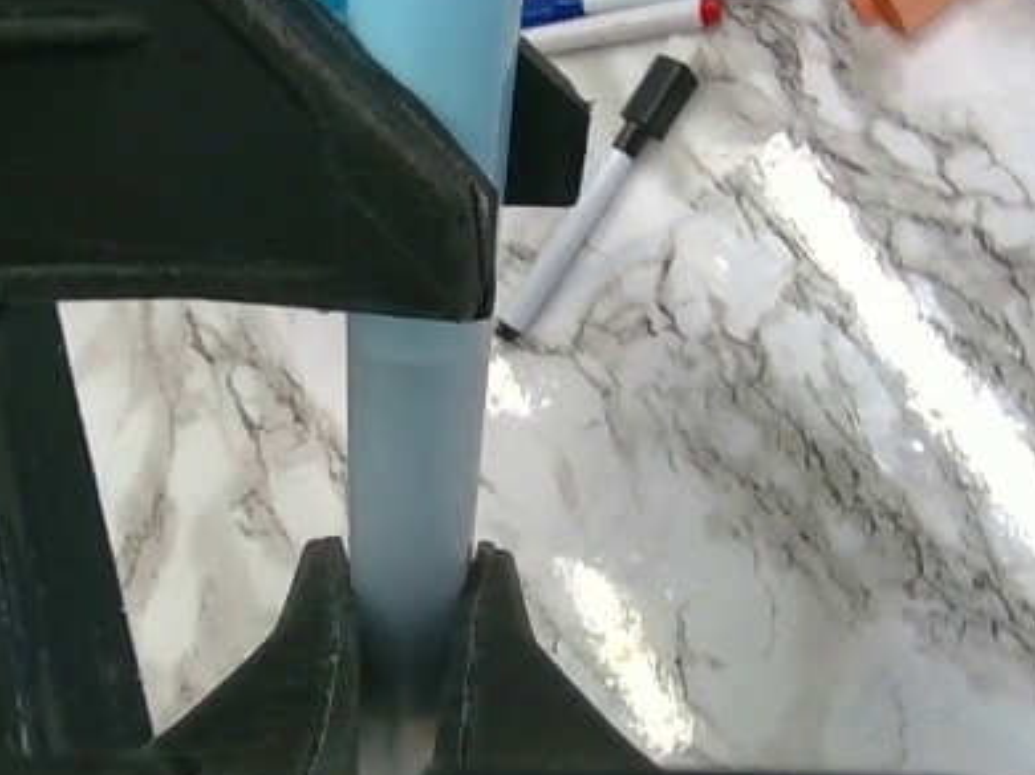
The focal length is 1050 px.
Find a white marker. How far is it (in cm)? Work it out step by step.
Pixel: (664, 91)
Edges: (504, 340), (692, 47)
Span in the image = sqrt((692 - 504)**2 + (340 - 47)**2) = 348 px
True span ~ 11.3 cm
Distance = focal length * true span / span in the image = 1050 * 11.3 / 348 = 34.1 cm
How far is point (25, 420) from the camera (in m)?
0.461
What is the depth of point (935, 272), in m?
0.286
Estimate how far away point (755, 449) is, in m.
0.298
